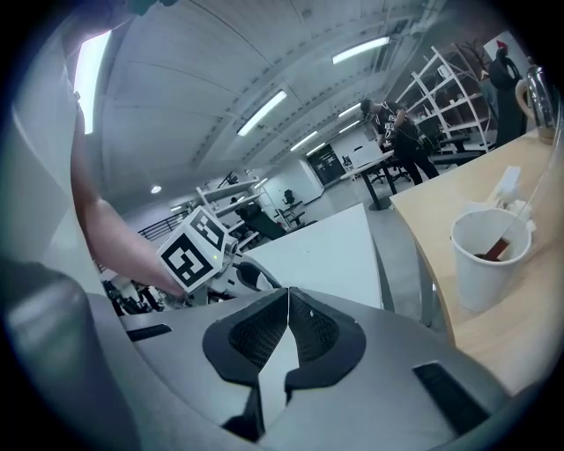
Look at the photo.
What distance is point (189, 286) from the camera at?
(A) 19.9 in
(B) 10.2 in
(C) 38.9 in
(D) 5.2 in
(D) 5.2 in
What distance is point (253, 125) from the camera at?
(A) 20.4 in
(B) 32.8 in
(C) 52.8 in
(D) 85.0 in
(D) 85.0 in
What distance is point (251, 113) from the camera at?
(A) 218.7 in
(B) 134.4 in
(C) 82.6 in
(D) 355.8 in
(C) 82.6 in
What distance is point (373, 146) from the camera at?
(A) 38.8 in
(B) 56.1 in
(B) 56.1 in
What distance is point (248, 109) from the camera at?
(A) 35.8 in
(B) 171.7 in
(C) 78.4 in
(C) 78.4 in
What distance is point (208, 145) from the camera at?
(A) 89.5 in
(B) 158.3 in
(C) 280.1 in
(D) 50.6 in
(A) 89.5 in
